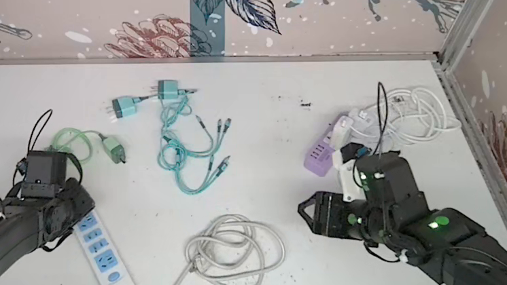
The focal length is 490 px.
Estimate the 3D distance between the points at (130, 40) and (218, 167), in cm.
42.1
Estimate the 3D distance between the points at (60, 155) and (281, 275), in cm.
44.8
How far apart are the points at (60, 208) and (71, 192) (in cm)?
13.2
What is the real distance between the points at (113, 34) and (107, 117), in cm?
23.7
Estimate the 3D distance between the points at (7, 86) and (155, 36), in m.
0.391
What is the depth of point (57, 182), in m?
0.770
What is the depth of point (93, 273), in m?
0.875
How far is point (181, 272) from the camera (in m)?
0.893
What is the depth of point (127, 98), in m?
1.147
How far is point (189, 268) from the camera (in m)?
0.887
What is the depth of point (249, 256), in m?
0.909
